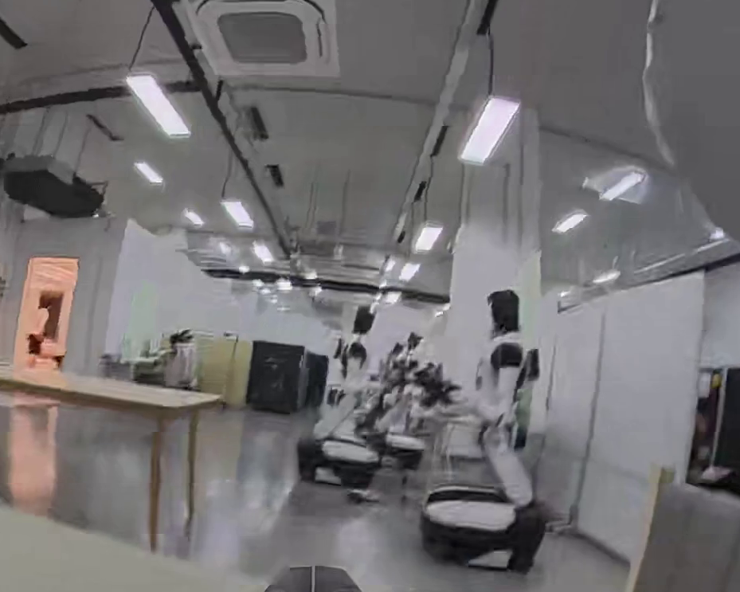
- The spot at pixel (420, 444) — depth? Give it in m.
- 4.774 metres
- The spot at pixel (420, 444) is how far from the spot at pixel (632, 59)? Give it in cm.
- 541.8 centimetres
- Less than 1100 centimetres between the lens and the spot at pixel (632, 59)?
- yes
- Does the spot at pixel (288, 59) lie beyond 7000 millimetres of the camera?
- no
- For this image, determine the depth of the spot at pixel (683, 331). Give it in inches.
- 90.1 inches
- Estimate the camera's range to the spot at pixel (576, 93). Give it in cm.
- 567.3 centimetres
